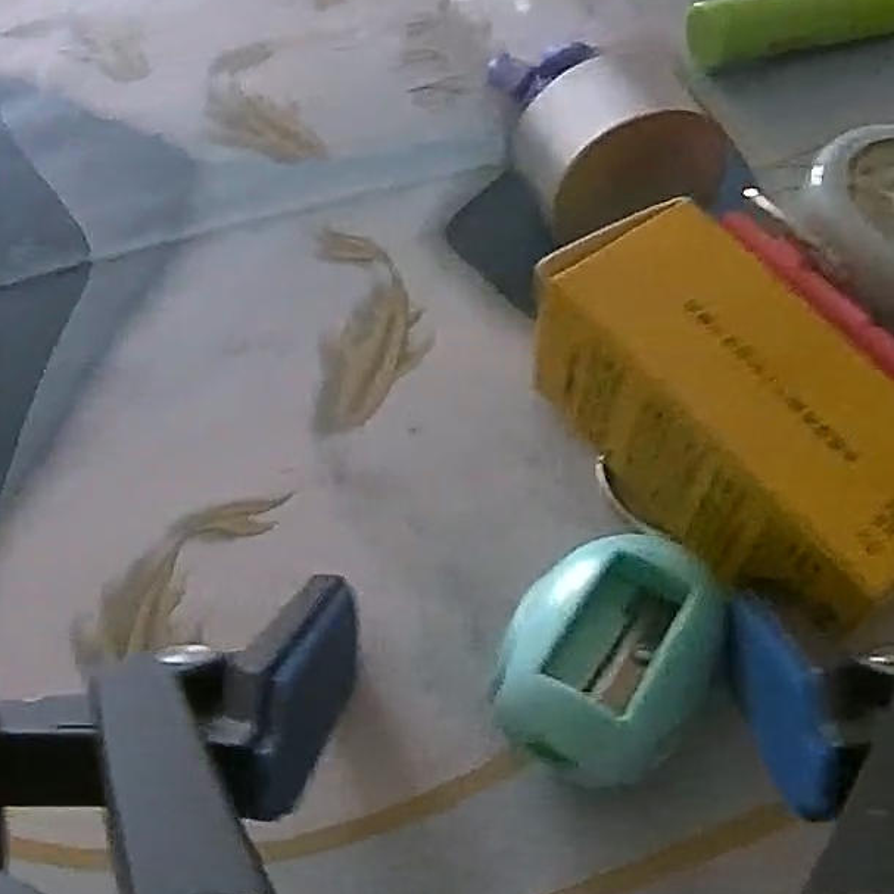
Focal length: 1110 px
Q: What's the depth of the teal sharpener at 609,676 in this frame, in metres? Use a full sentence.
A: The distance between the lens and the teal sharpener at 609,676 is 0.137 m.
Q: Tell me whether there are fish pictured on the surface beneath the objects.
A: Yes, several golden fish are pictured on the surface.
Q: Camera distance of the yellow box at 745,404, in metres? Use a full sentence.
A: The distance from the camera to the yellow box at 745,404 is 0.153 m.
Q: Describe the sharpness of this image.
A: Somewhat soft and grainy.
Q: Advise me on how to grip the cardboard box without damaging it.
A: Grip it gently across two opposite sides, so the cardboard doesn't get crushed.
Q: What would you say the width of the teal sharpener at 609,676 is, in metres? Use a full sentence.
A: The estimated width of the teal sharpener at 609,676 is 0.028 m.
